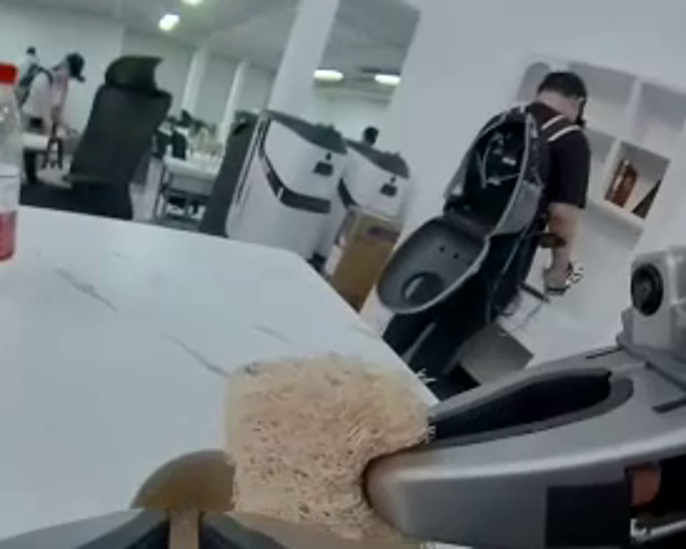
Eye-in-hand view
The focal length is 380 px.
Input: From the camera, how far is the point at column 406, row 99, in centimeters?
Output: The camera is 328.2cm from the point at column 406, row 99.
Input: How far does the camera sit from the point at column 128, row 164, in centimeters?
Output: 140.1cm or so.
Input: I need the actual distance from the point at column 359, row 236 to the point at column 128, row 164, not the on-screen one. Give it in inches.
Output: Around 59.4in, point to point.
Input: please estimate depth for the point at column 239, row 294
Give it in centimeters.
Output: The camera is 51.7cm from the point at column 239, row 294.
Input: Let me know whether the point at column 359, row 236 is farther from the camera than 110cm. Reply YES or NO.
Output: YES
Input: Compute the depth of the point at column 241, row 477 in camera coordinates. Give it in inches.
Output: Somewhere near 4.5in.
